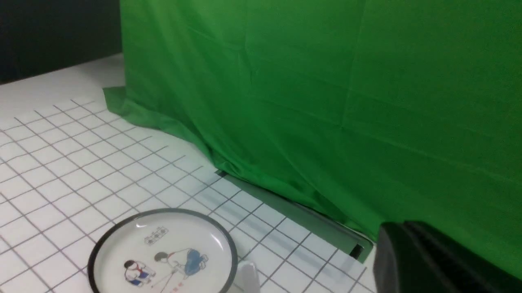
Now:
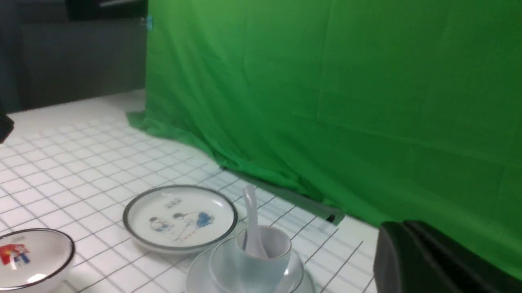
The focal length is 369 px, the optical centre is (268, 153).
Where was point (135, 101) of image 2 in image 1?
[114, 70]
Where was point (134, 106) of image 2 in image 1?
[113, 78]
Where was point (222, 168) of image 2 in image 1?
[219, 174]
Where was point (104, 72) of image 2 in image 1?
[80, 29]
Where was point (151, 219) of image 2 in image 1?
[125, 265]
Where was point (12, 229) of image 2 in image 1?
out of view
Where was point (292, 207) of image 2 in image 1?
[306, 235]
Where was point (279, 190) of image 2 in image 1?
[290, 207]
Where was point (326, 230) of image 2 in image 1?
[350, 273]
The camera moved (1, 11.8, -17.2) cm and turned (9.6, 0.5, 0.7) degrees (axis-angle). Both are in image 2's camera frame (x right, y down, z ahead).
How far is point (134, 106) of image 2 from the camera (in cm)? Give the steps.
Same point in image 1: (113, 78)
Lens distortion: small
With the camera's turn undone = (113, 78) rotated by (-9.6, -0.5, -0.7) degrees = (112, 143)
Shift in y = 143 − 106 = 37 px
Pixels from centre = 143 − 153 = -10 px
Depth = (focal length × move down − pixels from centre × move ahead) ÷ shift = (369 × 11.8 − (-10) × (-17.2)) ÷ 37 = (4354.2 − 172) ÷ 37 = 4182.2 ÷ 37 = 113.0 cm
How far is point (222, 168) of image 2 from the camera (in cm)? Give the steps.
Same point in image 1: (219, 174)
Lens distortion: small
With the camera's turn undone = (219, 174) rotated by (-9.6, -0.5, -0.7) degrees = (215, 238)
Shift in y = 238 − 168 = 70 px
Pixels from centre = 238 − 153 = 85 px
Depth = (focal length × move down − pixels from centre × move ahead) ÷ shift = (369 × 11.8 − 85 × (-17.2)) ÷ 70 = (4354.2 − (-1462)) ÷ 70 = 5816.2 ÷ 70 = 83.1 cm
